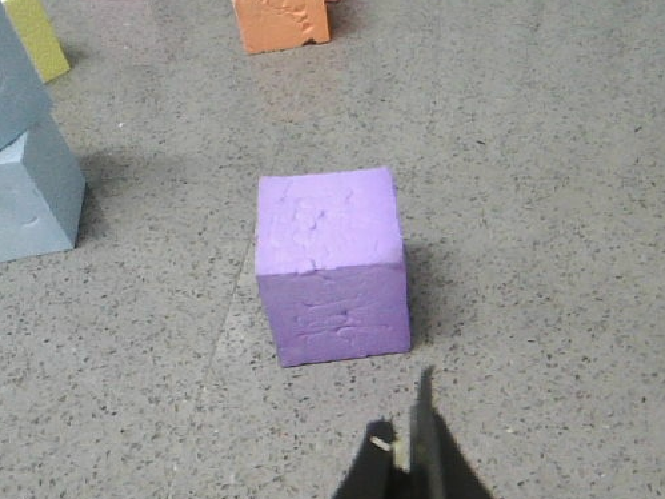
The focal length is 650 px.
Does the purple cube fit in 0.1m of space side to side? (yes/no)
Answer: Yes
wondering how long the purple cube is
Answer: Around 0.080m
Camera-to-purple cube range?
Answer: Around 0.252m
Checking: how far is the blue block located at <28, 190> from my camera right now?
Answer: Around 0.321m
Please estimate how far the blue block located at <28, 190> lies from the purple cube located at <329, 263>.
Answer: Around 0.172m
